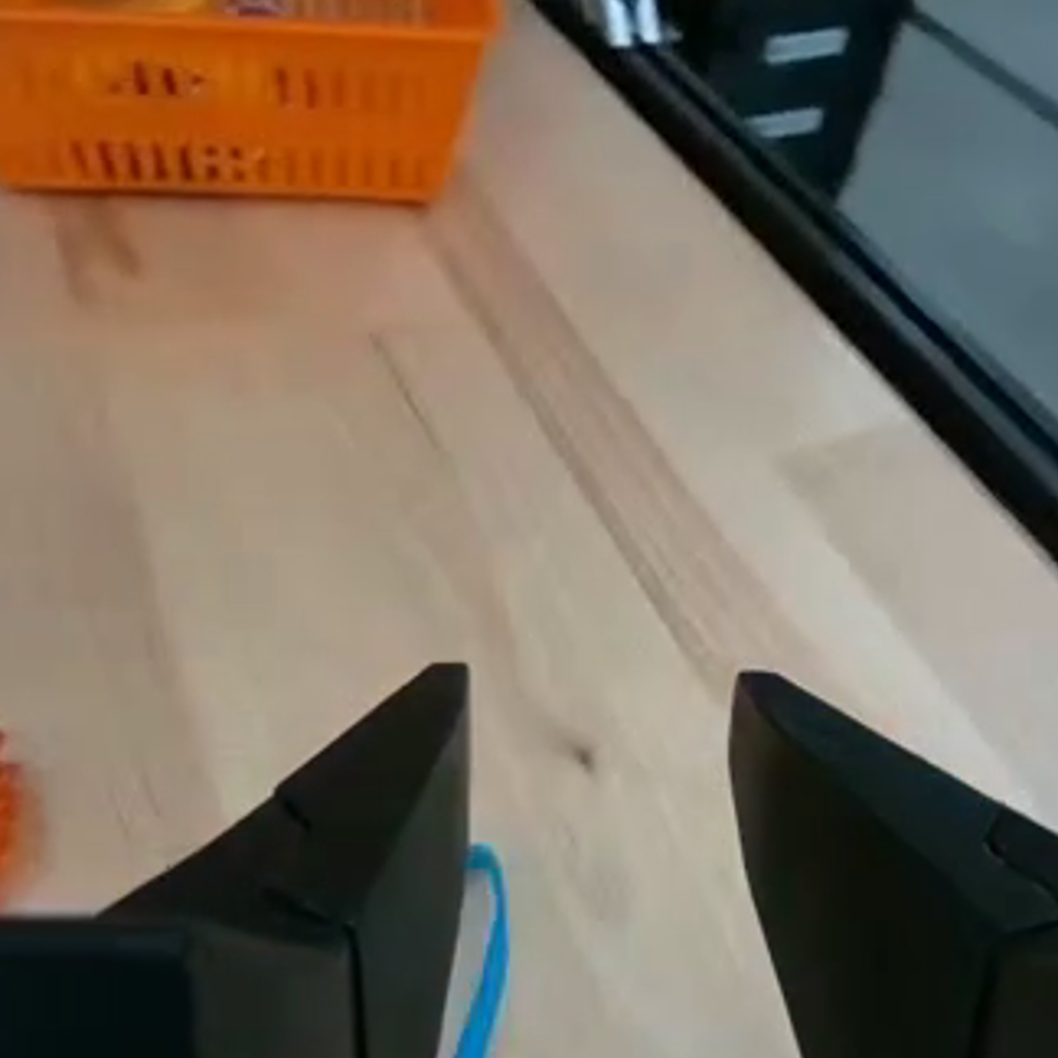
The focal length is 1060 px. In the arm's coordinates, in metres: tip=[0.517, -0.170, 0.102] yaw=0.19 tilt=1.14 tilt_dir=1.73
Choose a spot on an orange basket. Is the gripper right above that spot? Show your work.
Orange basket: pixel (168, 60)
Where the gripper would land: (531, 989)
Gap right in the picture ≈ -0.087 m
Gap up in the picture ≈ 0.189 m
Picture right, in the arm's axes = (cos(yaw), sin(yaw)) = (cos(0.19), sin(0.19)) = (0.982, 0.189)
Picture up, in the arm's axes = (-sin(yaw), cos(yaw)) = (-0.189, 0.982)
Move = gap right × picture right + gap up × picture up = -0.087 × (0.982, 0.189) + 0.189 × (-0.189, 0.982) = (-0.121, 0.169) m
New position = tip + move = (0.517, -0.170) + (-0.121, 0.169) = (0.396, -0.001) m
Length of the move = √((-0.121)² + 0.169²) = 0.208 m
Lined up (within 0.02 m)? 0.208 ≥ 0.02, so no
